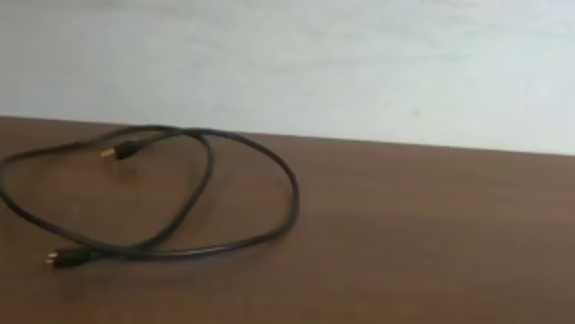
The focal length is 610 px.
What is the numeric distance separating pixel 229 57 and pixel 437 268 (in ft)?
0.969

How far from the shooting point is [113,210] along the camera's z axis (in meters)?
0.476

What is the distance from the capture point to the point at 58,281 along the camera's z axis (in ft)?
1.283

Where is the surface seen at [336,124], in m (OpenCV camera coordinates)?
(0.050, -0.037, 0.630)

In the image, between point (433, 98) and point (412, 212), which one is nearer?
point (412, 212)

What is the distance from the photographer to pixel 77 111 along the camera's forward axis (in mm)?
629

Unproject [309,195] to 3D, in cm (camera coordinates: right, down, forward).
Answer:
(1.9, 2.9, 52.0)

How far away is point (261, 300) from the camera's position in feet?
1.273

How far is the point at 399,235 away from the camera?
1.548 ft

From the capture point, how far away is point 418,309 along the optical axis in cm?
39.0

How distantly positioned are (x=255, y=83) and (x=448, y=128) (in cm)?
20.3

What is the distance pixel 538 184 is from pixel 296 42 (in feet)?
0.874

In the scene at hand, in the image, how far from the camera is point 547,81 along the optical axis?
606mm

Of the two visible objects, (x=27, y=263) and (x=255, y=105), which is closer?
(x=27, y=263)

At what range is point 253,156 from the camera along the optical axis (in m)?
0.582

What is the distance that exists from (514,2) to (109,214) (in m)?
0.409

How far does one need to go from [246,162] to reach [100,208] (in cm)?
14.8

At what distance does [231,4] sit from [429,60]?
0.198m

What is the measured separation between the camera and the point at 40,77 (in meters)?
0.615

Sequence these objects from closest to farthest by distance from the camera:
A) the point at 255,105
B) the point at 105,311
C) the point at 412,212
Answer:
the point at 105,311
the point at 412,212
the point at 255,105

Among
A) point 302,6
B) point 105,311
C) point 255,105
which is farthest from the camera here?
point 255,105

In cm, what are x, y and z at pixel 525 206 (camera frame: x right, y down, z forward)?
(20.9, 4.0, 52.8)

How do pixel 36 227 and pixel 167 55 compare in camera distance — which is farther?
pixel 167 55
